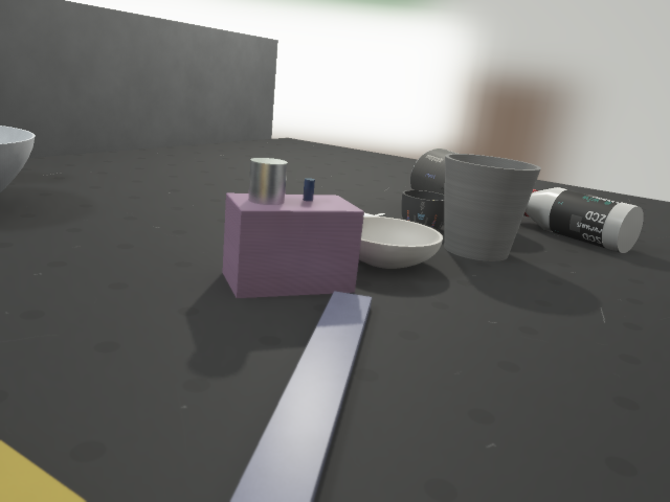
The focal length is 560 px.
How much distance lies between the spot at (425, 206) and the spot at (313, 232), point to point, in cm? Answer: 20.5
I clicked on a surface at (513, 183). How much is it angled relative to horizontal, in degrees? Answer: 81
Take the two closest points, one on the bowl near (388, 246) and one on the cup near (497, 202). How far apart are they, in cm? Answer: 2.9
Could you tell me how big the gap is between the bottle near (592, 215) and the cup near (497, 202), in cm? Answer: 9.3
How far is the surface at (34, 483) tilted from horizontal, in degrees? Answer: 0
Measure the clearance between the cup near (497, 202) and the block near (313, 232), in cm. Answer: 11.6
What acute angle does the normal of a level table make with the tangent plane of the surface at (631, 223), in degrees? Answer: 0
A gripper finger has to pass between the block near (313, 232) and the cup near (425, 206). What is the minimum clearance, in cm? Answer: 15.0
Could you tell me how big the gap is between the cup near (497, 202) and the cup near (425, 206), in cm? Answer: 1.8
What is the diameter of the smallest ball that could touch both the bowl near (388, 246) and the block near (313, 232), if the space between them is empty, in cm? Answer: 1.0
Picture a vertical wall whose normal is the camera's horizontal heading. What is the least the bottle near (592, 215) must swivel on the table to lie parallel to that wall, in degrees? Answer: 52
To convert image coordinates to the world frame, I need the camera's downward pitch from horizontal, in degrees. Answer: 17
